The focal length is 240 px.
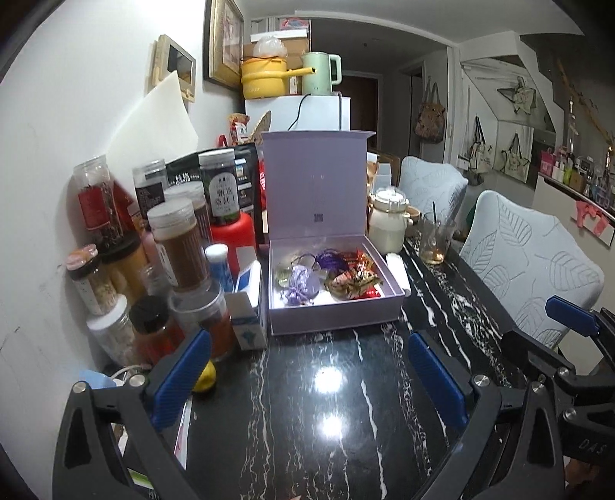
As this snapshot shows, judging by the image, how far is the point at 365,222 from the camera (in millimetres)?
535

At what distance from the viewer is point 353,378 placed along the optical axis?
290 mm

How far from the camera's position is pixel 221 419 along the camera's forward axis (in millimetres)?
230

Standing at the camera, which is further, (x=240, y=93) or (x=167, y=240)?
(x=240, y=93)

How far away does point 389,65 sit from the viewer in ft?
7.970

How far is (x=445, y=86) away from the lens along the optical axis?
150.9cm

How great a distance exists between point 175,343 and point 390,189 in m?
0.527

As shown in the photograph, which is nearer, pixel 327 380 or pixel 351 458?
pixel 351 458

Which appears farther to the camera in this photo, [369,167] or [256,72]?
[256,72]

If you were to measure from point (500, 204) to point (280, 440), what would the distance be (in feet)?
2.307

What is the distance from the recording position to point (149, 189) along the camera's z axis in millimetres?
290

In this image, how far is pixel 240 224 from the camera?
1.243 ft

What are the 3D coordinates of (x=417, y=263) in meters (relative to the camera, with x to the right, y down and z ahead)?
(0.269, 0.030, 0.539)

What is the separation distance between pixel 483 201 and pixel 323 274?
19.36 inches

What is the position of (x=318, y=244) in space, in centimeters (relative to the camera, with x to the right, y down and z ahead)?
(2.5, -1.3, 53.9)

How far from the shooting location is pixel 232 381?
283 mm

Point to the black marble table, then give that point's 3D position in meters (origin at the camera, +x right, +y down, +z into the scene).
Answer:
(308, 405), at (0.002, 0.197, 0.257)

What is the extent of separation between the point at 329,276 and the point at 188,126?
54.2cm
